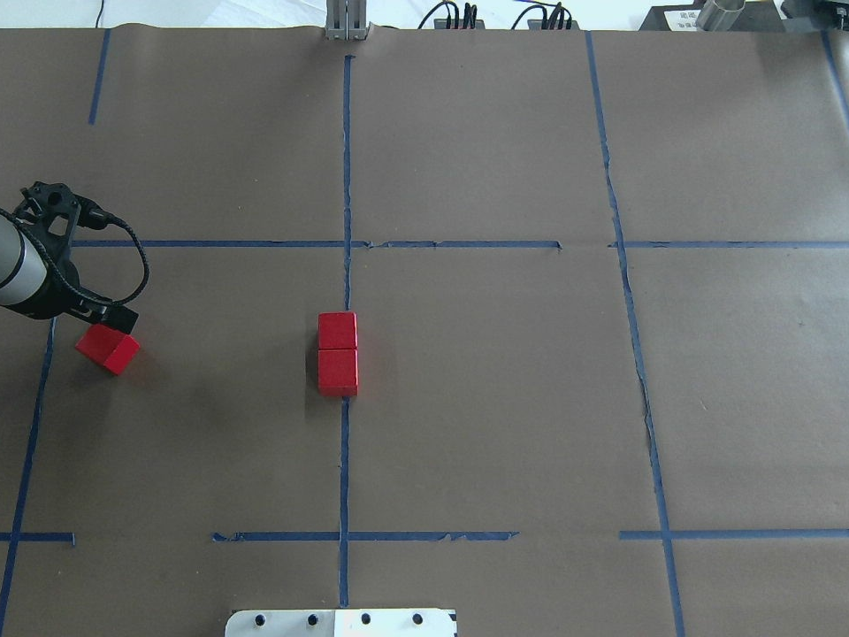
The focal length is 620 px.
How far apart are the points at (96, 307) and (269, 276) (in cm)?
26.6
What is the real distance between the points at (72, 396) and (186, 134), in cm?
43.1
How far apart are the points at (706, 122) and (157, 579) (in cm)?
103.0
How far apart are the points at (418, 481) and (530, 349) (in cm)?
23.7
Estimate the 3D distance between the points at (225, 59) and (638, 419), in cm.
83.7
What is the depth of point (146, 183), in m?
0.933
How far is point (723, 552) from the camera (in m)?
0.756
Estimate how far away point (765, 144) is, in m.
0.972
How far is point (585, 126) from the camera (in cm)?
97.4
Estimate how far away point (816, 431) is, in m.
0.807
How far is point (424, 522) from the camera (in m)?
0.763
